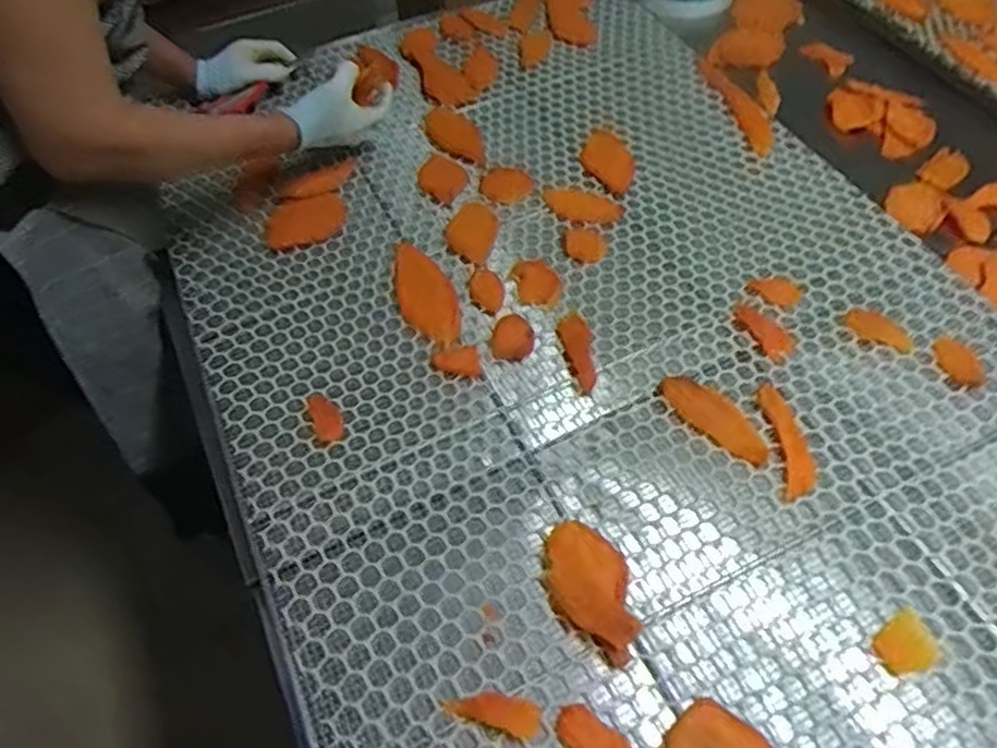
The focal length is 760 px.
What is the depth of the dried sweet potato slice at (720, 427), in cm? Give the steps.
Edges: (660, 382), (768, 455)
Real span ≈ 12.7 cm
Span in the image = sqrt((768 - 660)^2 + (455 - 382)^2) = 130 px
Depth = focal length * real span / span in the image = 760 * 12.7 / 130 = 74.2 cm
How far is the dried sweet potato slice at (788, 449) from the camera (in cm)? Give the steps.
Edges: (768, 384), (802, 497)
Real span ≈ 11.1 cm
Span in the image = sqrt((802 - 768)^2 + (497 - 384)^2) = 118 px
Depth = focal length * real span / span in the image = 760 * 11.1 / 118 = 71.5 cm
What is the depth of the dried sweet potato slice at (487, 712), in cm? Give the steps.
Edges: (446, 701), (534, 737)
Real span ≈ 7.2 cm
Span in the image = sqrt((534 - 446)^2 + (737 - 701)^2) = 95 px
Depth = focal length * real span / span in the image = 760 * 7.2 / 95 = 57.6 cm
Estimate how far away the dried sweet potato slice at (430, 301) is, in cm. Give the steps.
Edges: (395, 250), (460, 335)
Real span ≈ 12.0 cm
Span in the image = sqrt((460 - 395)^2 + (335 - 250)^2) = 107 px
Depth = focal length * real span / span in the image = 760 * 12.0 / 107 = 85.2 cm
